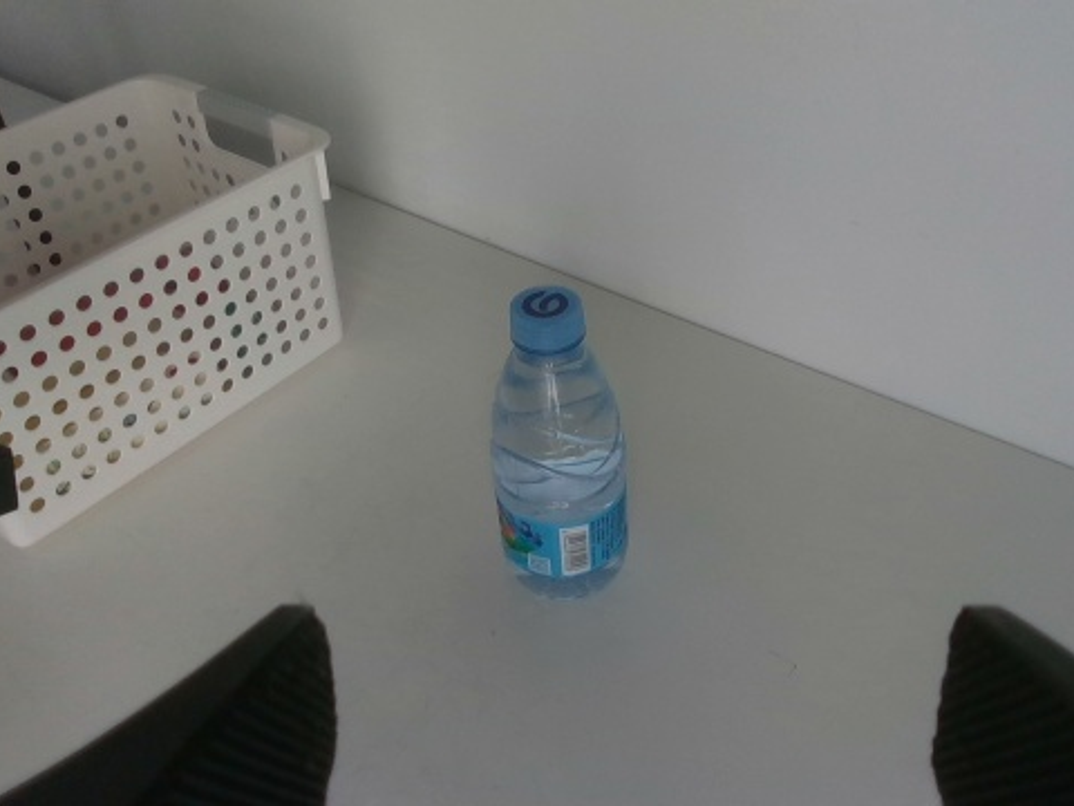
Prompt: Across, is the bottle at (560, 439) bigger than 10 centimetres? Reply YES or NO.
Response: NO.

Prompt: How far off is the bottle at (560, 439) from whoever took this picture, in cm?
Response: 44.3 centimetres.

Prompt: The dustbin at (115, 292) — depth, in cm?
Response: 52.0 centimetres.

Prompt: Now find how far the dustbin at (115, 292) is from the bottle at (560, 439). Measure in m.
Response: 0.253 metres.

